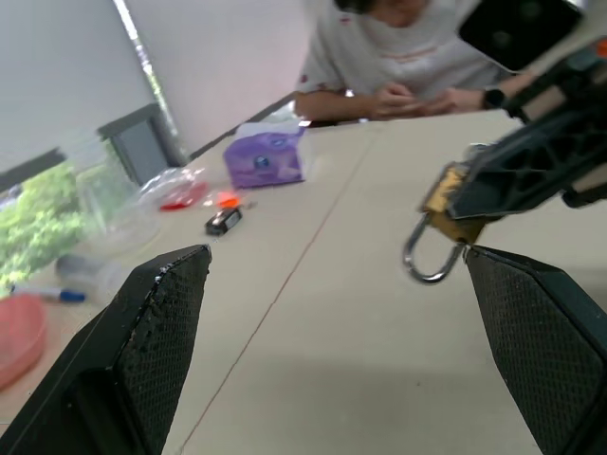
The Euclidean distance from the spot at [73, 260] to the person located at [397, 46] measures 77.9 centimetres.
The spot at [167, 176] lies at a distance from the spot at [307, 188] of about 29.1 centimetres.
As far as I can tell, the spot at [307, 188] is 53.6 centimetres from the camera.
